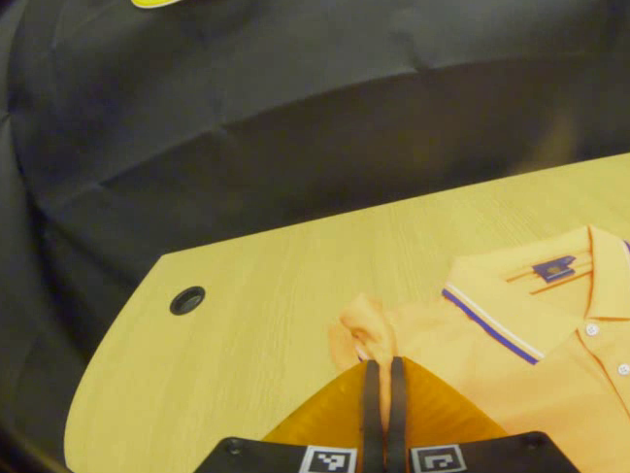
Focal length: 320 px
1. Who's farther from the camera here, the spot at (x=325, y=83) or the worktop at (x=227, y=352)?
spot at (x=325, y=83)
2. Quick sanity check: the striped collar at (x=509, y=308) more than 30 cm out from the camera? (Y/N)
N
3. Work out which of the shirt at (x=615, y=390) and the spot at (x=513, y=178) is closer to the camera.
shirt at (x=615, y=390)
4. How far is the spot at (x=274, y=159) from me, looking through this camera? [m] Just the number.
0.472
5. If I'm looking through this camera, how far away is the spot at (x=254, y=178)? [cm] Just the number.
49.4
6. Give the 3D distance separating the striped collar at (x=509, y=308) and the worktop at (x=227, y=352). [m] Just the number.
0.240
